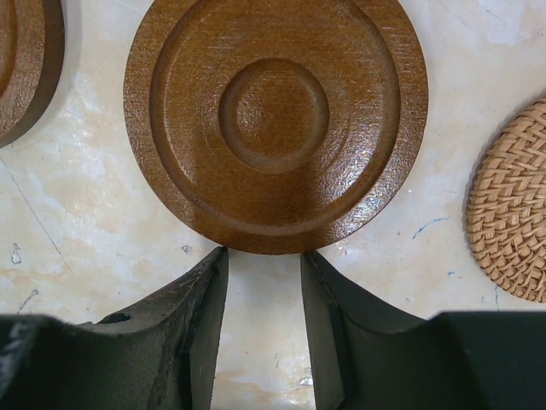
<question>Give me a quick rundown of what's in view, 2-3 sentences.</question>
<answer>A round brown wooden piece with concentric grooves sits between the tips of two dark gripper fingers. Part of another brown wooden piece shows at the upper left, and a tan woven round piece is cut off at the right edge. They're all on a pale, marbled surface with some scratches and marks.</answer>
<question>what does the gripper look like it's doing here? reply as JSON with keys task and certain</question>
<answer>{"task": "positioning at the edge of the round wooden piece, possibly to pick it up or having just placed it", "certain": false}</answer>
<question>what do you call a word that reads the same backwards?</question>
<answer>A palindrome</answer>
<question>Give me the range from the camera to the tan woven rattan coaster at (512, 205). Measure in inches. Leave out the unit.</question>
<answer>5.5</answer>
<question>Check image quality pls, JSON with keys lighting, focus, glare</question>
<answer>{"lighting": "bright enough to see everything clearly", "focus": "mostly sharp", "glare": "some shine on the glossy wood"}</answer>
